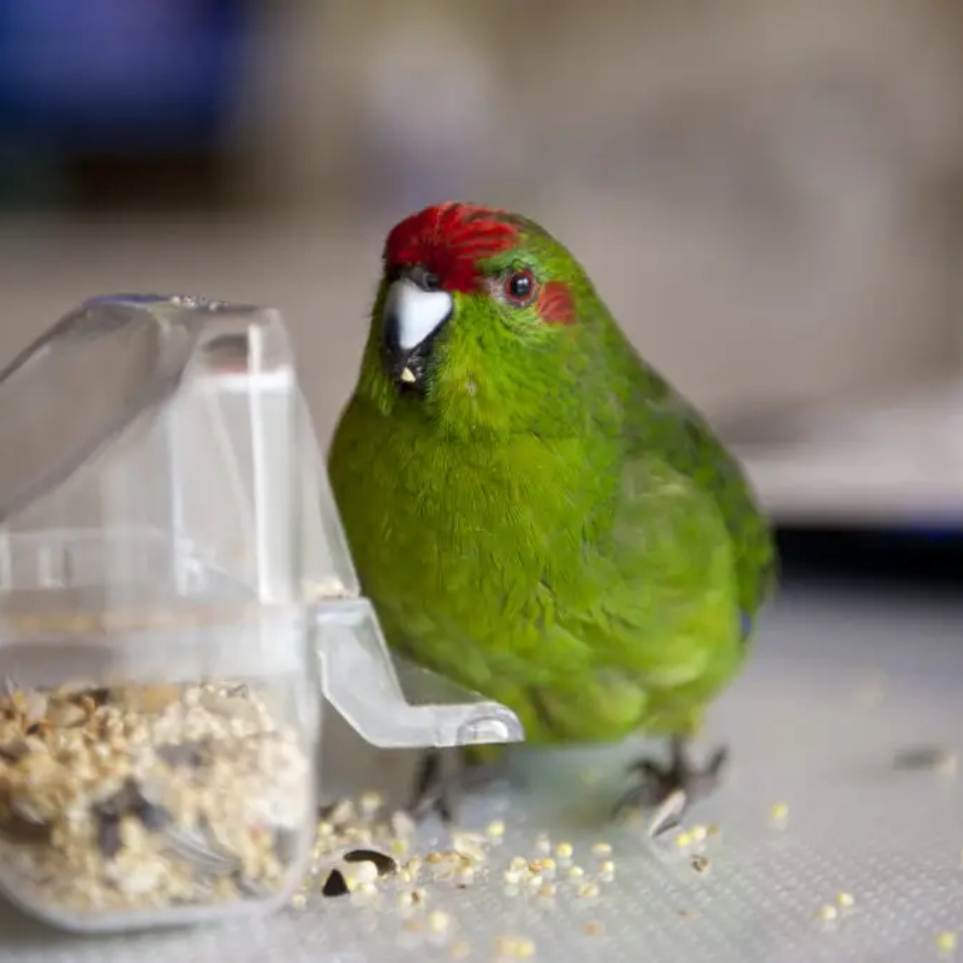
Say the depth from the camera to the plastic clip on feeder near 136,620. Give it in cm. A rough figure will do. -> 35
